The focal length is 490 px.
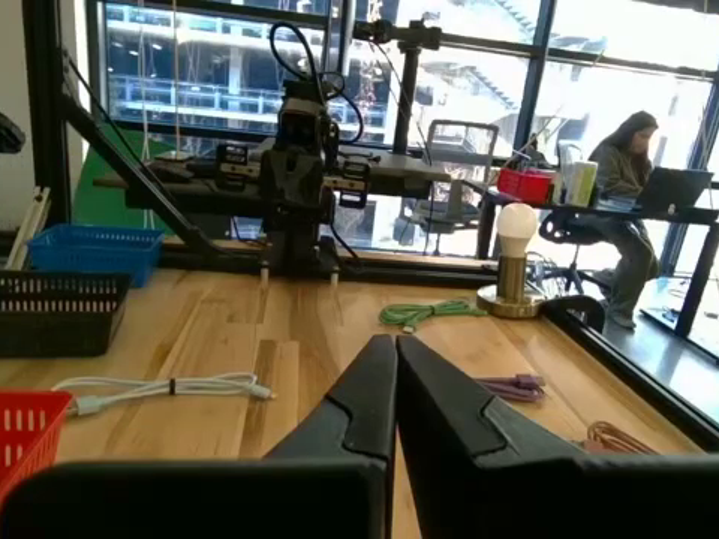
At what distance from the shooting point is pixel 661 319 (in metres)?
3.283

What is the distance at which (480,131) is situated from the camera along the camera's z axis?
311.1cm

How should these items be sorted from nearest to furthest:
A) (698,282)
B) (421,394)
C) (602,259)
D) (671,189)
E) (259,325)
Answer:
1. (421,394)
2. (259,325)
3. (671,189)
4. (698,282)
5. (602,259)

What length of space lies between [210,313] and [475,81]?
3.008 meters

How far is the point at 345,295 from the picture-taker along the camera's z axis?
0.705 meters

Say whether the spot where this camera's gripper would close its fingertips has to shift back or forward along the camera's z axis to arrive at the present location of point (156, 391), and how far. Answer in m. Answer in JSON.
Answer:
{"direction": "forward", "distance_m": 0.310}

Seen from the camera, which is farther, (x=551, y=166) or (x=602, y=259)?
(x=602, y=259)

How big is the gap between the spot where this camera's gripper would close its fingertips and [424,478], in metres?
0.034

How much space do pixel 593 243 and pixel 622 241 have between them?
0.155 m

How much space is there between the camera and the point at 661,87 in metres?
3.330

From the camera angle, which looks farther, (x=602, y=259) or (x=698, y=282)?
(x=602, y=259)

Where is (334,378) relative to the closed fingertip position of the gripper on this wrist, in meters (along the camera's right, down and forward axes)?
(-0.034, 0.090, 0.378)

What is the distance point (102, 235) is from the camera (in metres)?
0.699

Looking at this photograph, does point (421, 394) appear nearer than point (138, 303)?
Yes

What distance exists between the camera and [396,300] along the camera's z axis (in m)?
0.710

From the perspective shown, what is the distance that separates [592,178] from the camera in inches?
95.87

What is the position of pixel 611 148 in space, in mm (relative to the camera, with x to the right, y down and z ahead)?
(1370, -655, 2651)

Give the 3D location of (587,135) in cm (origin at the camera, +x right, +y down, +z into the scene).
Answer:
(157.8, -92.6, 337.4)

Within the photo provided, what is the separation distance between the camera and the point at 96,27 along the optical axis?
8.997ft

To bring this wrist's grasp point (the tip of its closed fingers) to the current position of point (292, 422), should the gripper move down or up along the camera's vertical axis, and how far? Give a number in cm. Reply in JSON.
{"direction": "down", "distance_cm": 11.0}

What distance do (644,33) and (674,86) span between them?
42.5 cm

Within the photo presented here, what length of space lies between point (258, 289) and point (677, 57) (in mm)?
3751

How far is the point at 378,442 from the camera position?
6.1cm

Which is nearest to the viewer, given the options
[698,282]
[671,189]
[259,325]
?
[259,325]

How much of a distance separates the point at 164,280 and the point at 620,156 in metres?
2.644

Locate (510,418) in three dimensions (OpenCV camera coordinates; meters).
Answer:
(0.021, 0.021, 0.068)

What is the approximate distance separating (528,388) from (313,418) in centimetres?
46.6
